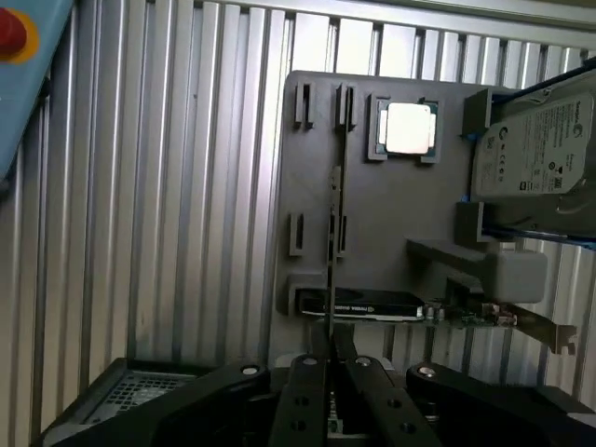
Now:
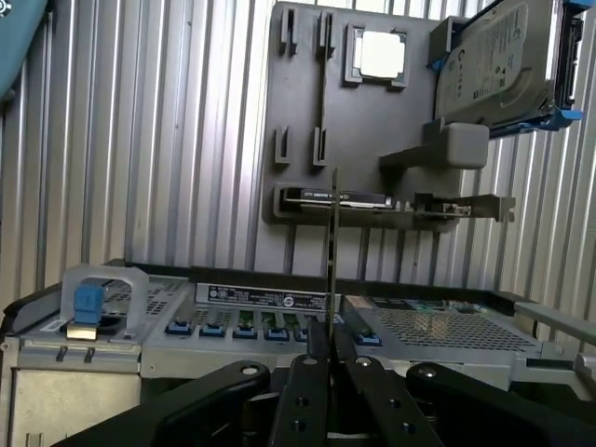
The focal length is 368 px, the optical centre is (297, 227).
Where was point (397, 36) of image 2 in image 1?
[427, 107]
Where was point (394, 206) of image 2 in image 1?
[425, 315]
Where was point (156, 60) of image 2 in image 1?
[159, 141]
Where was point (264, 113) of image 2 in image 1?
[278, 194]
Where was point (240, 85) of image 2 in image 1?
[251, 164]
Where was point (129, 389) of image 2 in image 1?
out of view
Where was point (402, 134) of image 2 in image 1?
[433, 214]
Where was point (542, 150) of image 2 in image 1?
hidden
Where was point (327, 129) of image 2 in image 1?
[347, 216]
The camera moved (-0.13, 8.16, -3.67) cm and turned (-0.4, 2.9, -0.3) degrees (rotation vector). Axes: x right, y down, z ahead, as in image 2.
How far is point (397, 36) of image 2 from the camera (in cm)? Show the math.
Match in image 1: (427, 107)
Lens distortion: small
Corrected for the turn = (427, 107) rotated by (0.4, -2.9, 0.3) degrees = (407, 107)
Disparity in y = 107 − 36 = 71 px
Pixels from centre = 107 − 227 = -120 px
Depth = (focal length × move down − pixels from centre × move ahead) / disparity = (368 × 8.16 − (-120) × (-3.67)) / 71 = (3002.88 − 440.4) / 71 = 2562.48 / 71 = 36.1 cm
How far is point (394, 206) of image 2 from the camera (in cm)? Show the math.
Match in image 1: (425, 315)
Lens distortion: small
Corrected for the turn = (425, 315) rotated by (0.4, -2.9, 0.3) degrees = (404, 312)
Disparity in y = 312 − 206 = 106 px
Pixels from centre = 312 − 227 = 85 px
Depth = (focal length × move down − pixels from centre × move ahead) / disparity = (368 × 8.16 − 85 × (-3.67)) / 106 = (3002.88 − (-311.95)) / 106 = 3314.83 / 106 = 31.3 cm
